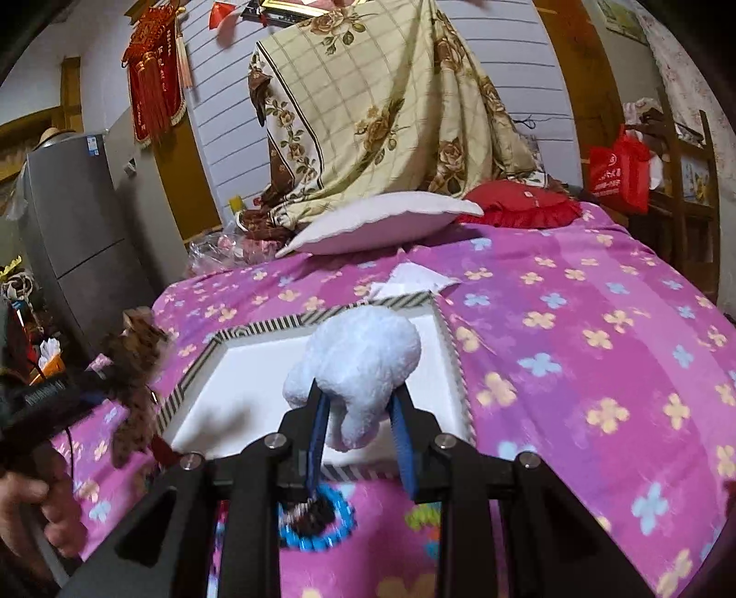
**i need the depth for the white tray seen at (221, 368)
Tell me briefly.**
It's 37.9 cm away.

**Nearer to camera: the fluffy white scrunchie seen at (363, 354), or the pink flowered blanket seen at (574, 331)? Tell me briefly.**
The closer one is the fluffy white scrunchie.

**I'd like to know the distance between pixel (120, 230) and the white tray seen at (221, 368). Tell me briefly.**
Looks like 140.9 cm.

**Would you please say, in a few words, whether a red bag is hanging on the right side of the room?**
Yes, a red bag is.

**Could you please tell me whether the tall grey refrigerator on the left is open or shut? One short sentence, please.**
The refrigerator is shut.

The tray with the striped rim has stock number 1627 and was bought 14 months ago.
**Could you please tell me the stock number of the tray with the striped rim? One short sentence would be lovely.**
The tray's stock number is 1627.

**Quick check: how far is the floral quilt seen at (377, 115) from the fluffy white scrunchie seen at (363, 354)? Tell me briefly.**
About 97.5 cm apart.

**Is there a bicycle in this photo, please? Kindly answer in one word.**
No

